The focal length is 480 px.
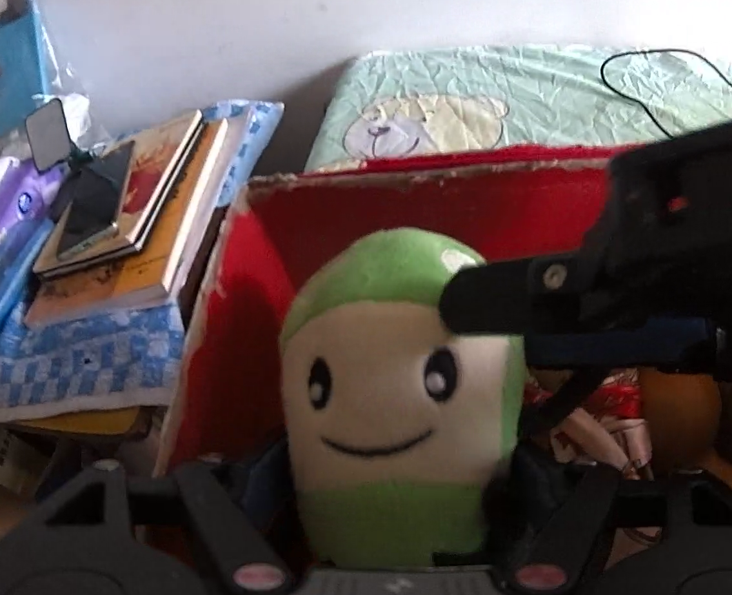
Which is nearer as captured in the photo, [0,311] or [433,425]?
[433,425]

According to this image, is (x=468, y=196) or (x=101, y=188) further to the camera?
(x=101, y=188)

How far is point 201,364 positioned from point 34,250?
1.309 feet

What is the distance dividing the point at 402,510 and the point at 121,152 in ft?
1.682

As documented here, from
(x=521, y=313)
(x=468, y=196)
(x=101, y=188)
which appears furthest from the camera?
(x=101, y=188)

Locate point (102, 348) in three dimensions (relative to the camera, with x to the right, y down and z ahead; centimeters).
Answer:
(-21.2, 3.8, 34.2)

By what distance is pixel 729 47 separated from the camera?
1.431 feet

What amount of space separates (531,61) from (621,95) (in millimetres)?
116

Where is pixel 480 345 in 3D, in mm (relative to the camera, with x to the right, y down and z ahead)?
(27, 11, 110)

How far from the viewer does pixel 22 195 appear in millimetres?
483

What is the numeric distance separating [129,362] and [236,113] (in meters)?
0.336

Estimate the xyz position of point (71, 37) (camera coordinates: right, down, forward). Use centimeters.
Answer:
(-44.2, -38.3, 53.2)

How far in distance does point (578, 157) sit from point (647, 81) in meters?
0.397

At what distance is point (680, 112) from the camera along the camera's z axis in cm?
38.3

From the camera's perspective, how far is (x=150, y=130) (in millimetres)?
496

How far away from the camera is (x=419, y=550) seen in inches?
4.12

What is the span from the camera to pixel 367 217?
0.616 ft

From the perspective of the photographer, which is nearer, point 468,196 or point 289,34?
point 468,196

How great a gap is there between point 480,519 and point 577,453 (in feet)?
0.250

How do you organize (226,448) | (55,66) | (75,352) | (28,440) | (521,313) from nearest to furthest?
(521,313)
(226,448)
(75,352)
(55,66)
(28,440)

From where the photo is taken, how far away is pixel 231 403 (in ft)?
0.516

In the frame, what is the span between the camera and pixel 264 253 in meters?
0.195

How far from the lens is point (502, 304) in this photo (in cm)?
9.8
